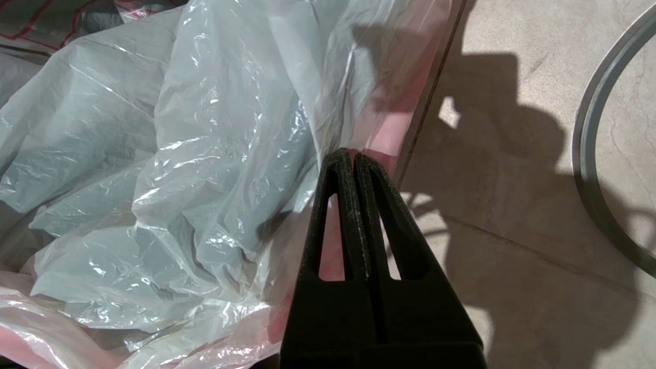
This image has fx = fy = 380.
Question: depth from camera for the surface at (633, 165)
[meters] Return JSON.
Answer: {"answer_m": 0.299}

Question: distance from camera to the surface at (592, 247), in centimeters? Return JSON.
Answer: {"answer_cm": 32.1}

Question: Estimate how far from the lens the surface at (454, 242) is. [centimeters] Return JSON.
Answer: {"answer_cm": 36.4}

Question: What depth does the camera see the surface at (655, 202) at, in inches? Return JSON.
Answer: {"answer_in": 11.8}

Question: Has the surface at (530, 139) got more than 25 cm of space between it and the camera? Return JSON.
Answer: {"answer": true}

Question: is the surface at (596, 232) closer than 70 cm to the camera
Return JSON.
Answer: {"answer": true}

